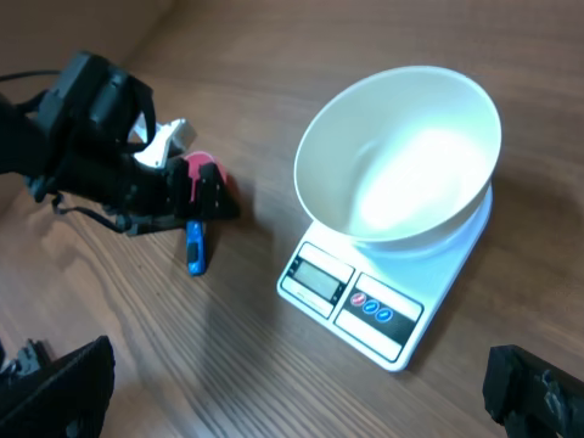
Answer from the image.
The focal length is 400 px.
Horizontally, the white scale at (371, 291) is offset from the gripper to the right.
Along where the gripper points, the separation between its tips and the white scale is 225 millimeters.
